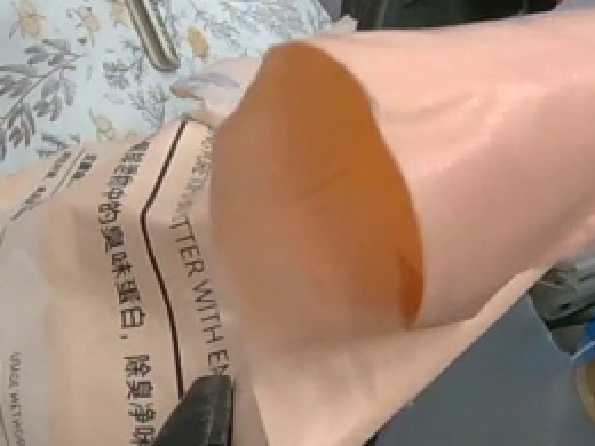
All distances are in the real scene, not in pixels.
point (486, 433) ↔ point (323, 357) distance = 59.9 centimeters.
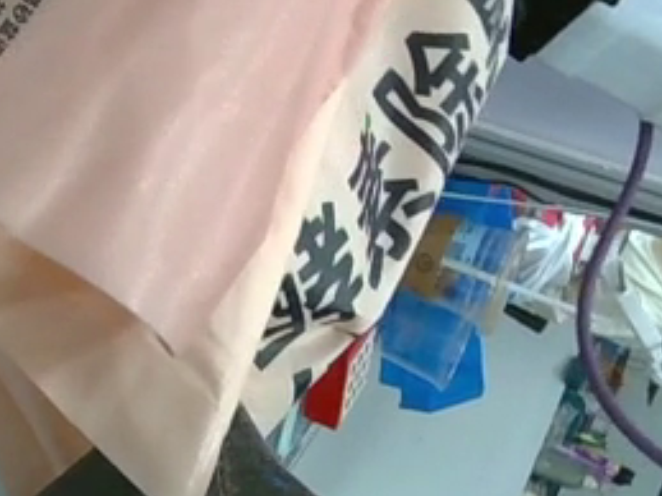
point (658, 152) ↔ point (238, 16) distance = 73.4 centimeters.
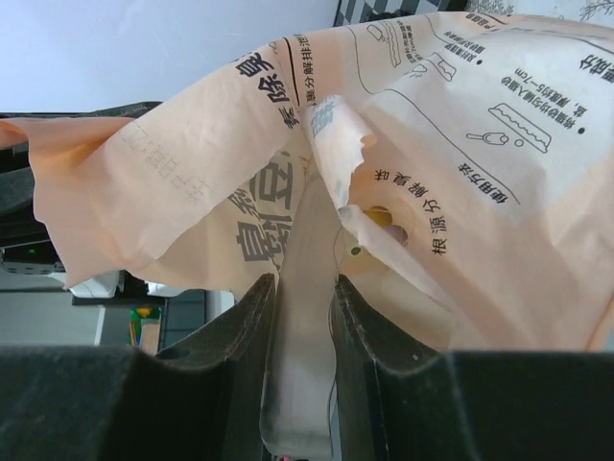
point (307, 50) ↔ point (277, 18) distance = 49.9 centimeters.
